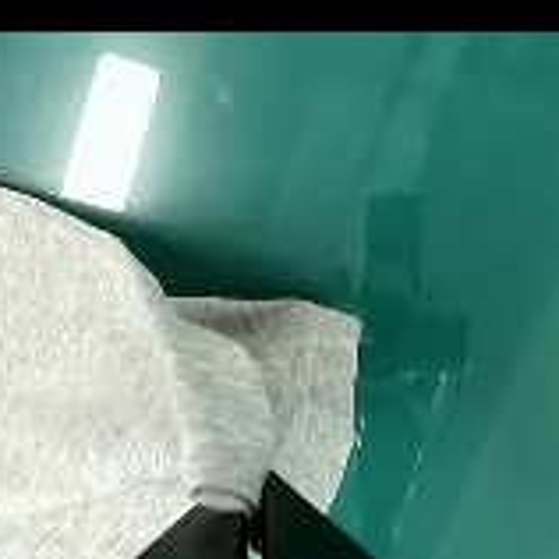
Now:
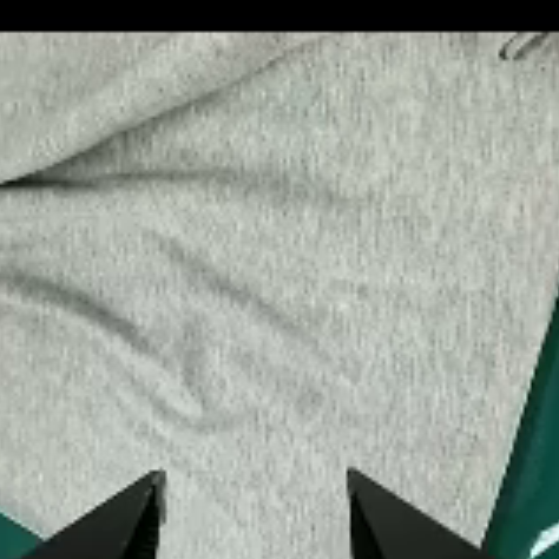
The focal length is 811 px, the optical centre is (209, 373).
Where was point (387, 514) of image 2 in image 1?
on the gripper
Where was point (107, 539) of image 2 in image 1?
on the gripper
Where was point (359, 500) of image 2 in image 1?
on the gripper
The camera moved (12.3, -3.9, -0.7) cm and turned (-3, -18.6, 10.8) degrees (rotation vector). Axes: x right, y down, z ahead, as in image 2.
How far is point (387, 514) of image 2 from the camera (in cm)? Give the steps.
Same point in image 1: it moves with the camera, so can't triangulate
Estimated depth ≈ 14.0 cm
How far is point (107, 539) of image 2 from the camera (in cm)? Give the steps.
Same point in image 1: it moves with the camera, so can't triangulate
Estimated depth ≈ 13.3 cm
